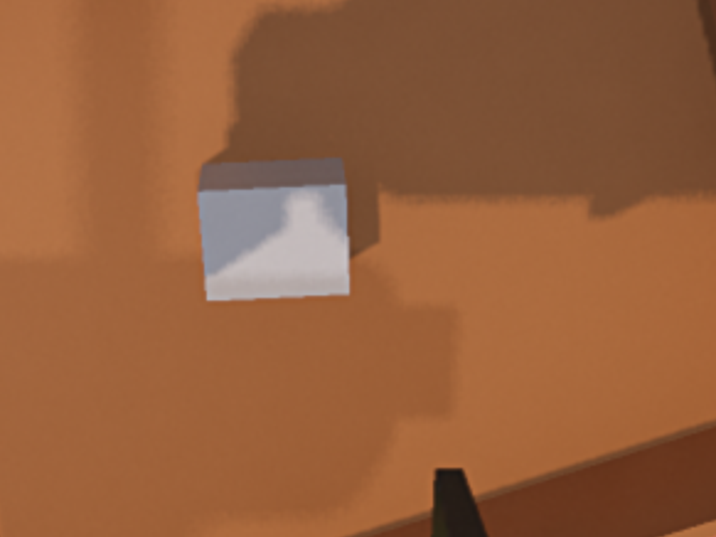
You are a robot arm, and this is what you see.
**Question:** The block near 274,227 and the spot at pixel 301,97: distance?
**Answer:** 2.5 cm

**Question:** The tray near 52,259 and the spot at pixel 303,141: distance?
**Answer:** 5.5 cm

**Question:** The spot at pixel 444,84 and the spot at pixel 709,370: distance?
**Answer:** 8.6 cm

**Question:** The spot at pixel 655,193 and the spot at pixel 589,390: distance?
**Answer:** 4.6 cm

